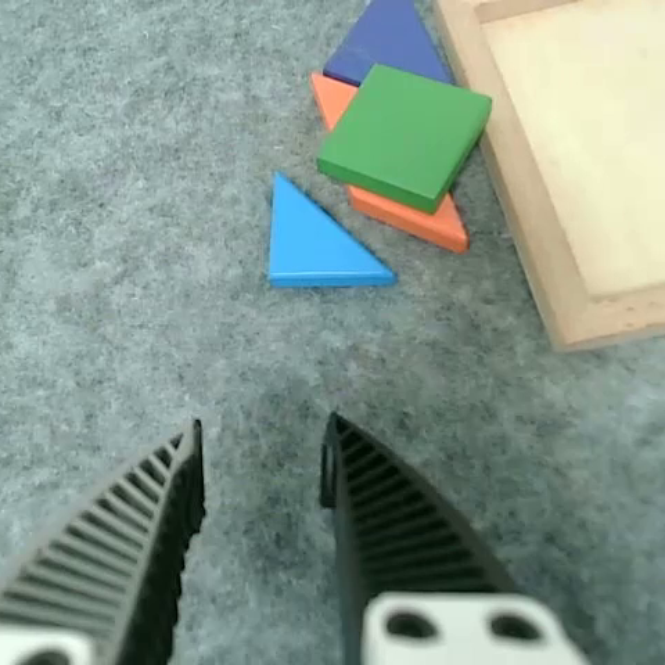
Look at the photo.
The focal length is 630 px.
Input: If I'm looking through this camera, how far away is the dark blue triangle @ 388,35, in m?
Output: 0.184
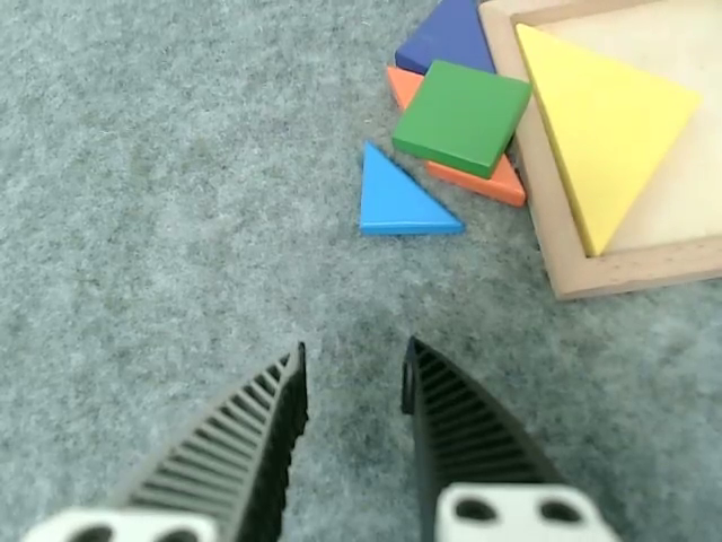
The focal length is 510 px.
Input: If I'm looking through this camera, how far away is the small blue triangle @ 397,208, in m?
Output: 0.161
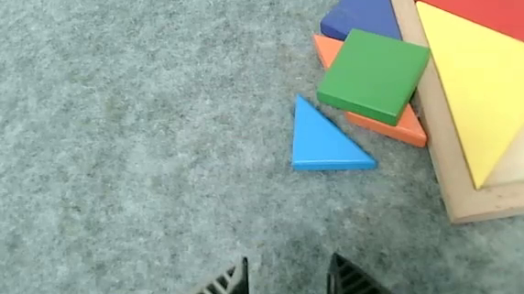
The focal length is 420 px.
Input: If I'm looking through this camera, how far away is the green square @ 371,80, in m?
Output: 0.162
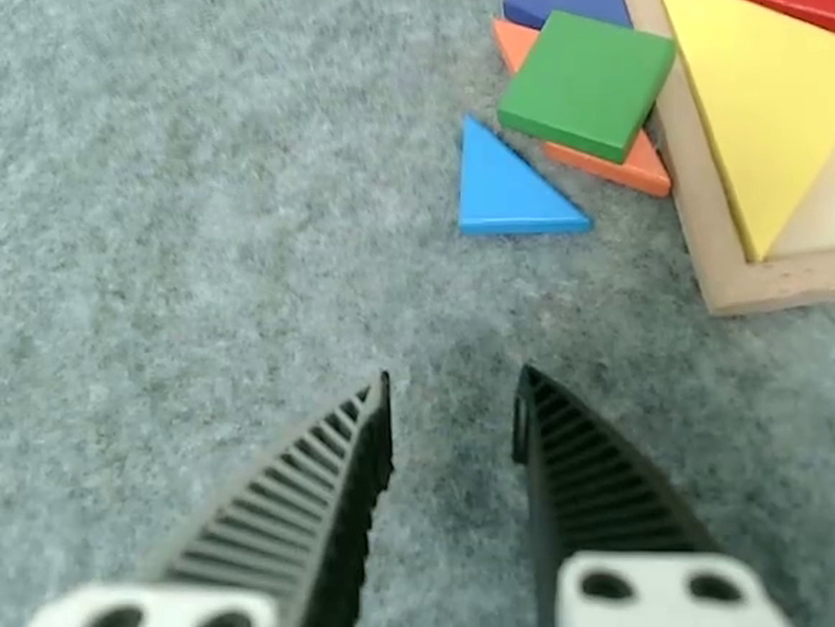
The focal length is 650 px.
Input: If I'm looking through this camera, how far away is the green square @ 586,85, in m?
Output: 0.163
